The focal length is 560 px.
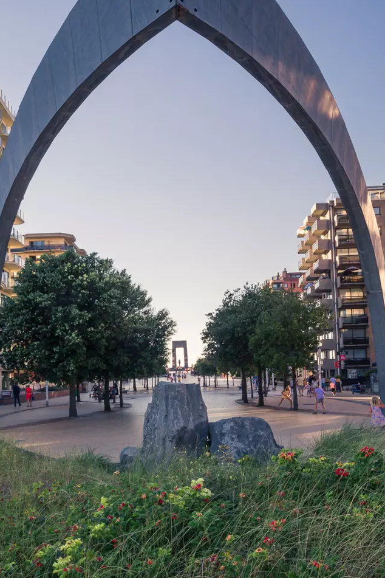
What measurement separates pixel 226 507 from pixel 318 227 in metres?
76.4

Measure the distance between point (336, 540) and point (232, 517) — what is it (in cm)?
102

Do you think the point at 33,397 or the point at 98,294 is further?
the point at 33,397

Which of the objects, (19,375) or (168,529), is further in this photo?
(19,375)

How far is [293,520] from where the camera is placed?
4391mm

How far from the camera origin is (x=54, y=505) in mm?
5712

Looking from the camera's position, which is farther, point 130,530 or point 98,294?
point 98,294

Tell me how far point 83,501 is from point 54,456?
4.64 meters

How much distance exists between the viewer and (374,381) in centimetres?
4333

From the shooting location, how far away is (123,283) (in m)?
30.7

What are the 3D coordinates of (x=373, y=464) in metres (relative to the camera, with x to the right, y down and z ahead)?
(1.91, 1.86, 5.79)

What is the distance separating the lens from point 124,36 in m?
10.4

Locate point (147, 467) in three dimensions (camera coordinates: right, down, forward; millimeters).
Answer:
(-670, 2684, 8096)

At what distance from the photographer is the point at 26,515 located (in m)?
5.06

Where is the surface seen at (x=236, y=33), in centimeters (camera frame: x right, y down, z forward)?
(78, -456, 1064)

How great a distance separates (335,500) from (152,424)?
5.97 m

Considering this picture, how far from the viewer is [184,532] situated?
14.4 feet

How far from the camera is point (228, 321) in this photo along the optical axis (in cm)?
3649

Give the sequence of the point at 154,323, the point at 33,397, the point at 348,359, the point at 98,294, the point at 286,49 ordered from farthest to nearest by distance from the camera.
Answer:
the point at 348,359
the point at 33,397
the point at 154,323
the point at 98,294
the point at 286,49

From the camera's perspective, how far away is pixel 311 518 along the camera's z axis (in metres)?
4.47

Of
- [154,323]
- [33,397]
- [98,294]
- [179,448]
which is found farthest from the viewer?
[33,397]

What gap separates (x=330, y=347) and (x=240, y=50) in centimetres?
6875

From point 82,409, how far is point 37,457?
29.7m
